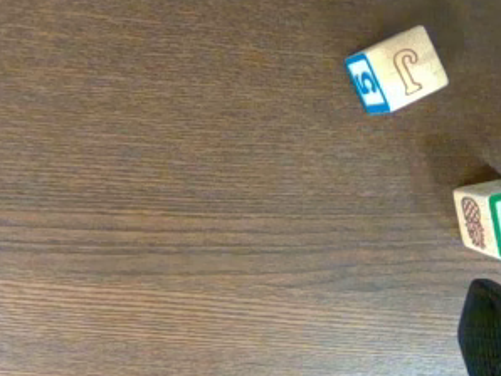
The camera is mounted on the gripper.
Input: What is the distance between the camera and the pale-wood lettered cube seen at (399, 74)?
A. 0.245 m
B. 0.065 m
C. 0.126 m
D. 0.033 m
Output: A
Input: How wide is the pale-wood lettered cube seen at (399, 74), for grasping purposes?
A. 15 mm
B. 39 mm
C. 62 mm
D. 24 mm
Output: B
